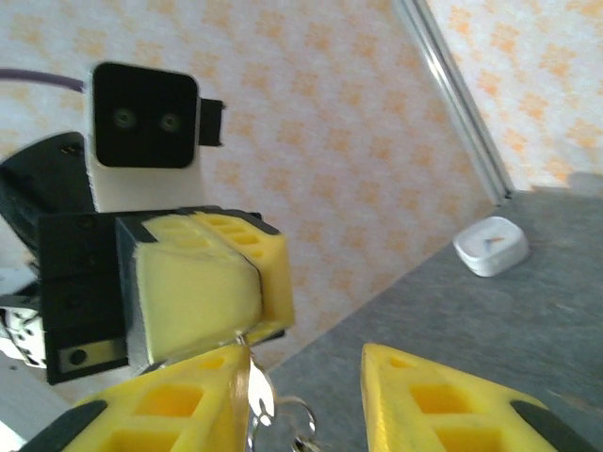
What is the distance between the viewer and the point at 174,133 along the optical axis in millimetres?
162

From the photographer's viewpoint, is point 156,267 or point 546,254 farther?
point 546,254

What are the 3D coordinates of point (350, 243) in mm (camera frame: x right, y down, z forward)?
(94, 42, 765)

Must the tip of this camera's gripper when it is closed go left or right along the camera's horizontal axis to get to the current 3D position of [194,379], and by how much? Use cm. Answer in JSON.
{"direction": "left", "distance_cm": 2.2}

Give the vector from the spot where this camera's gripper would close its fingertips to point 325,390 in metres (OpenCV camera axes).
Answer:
(0.030, 0.215, 0.455)

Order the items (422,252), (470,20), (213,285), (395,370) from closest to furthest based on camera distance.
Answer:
(395,370)
(213,285)
(470,20)
(422,252)

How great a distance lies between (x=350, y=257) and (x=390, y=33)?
1.488 ft

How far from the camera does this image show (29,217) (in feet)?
0.68

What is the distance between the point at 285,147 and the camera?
27.95 inches

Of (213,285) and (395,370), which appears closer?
(395,370)

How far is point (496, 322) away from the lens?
1.554ft

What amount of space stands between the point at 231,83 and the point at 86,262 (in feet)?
1.97

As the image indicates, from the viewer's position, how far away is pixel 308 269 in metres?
0.75

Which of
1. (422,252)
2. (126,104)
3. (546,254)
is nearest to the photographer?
(126,104)

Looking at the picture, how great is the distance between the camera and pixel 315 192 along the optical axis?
2.409ft

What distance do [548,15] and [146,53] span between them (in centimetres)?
63.2

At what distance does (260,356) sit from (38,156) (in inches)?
25.23

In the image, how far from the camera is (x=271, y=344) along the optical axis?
761 mm

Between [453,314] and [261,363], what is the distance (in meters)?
0.41

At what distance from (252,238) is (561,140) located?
681 mm

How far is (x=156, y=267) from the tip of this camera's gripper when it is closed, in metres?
0.05

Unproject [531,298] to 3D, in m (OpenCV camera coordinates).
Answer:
(0.294, 0.099, 0.475)

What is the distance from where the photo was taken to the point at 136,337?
11.5 cm

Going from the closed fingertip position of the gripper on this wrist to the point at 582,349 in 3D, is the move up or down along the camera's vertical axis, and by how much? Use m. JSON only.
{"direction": "down", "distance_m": 0.096}

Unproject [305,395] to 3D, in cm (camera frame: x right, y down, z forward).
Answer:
(0.1, 26.5, 56.1)

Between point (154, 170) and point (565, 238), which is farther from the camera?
point (565, 238)

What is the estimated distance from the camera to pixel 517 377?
39.1cm
